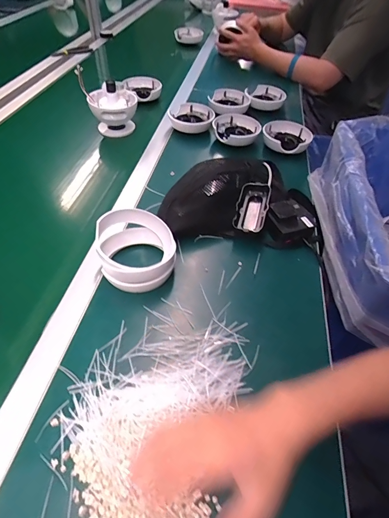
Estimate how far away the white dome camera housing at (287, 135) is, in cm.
76.3
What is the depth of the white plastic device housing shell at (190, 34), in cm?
133.7
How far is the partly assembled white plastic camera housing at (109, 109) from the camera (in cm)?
75.4
